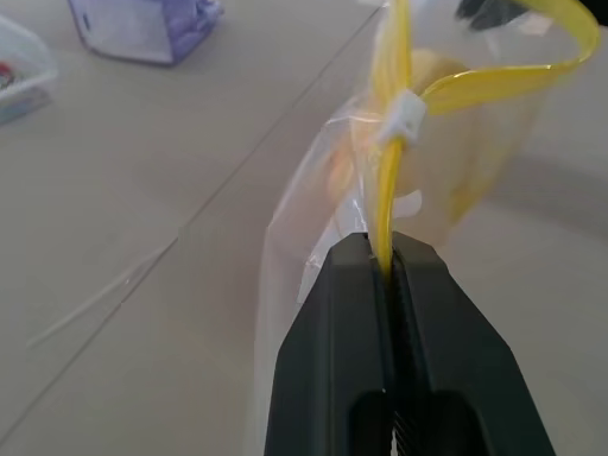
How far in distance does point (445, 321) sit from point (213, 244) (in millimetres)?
236

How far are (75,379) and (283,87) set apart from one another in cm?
28.8

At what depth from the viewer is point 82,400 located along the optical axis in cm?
22.3

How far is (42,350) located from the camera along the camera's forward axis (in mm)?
240

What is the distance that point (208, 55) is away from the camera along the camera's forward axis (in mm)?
456

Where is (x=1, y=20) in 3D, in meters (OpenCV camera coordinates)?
(-0.252, -0.174, 0.397)

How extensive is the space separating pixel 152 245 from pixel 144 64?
0.226m

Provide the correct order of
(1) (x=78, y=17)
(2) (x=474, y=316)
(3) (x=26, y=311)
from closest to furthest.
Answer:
(2) (x=474, y=316)
(3) (x=26, y=311)
(1) (x=78, y=17)

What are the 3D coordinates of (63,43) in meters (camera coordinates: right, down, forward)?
(-0.230, -0.178, 0.454)

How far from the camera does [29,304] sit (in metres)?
0.258

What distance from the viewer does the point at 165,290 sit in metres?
0.266

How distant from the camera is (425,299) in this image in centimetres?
6.9

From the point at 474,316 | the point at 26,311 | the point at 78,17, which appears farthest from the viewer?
the point at 78,17

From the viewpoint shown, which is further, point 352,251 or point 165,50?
point 165,50

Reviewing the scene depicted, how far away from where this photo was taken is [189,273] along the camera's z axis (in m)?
0.274

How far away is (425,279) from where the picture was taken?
0.239ft

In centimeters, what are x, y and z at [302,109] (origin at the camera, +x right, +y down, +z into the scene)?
(-0.1, -10.0, 39.6)

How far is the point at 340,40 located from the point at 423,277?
46.4 cm

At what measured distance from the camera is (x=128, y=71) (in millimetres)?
427

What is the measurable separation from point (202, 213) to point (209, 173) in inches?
1.53

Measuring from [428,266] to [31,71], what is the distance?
0.417m

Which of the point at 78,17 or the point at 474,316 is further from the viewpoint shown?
the point at 78,17
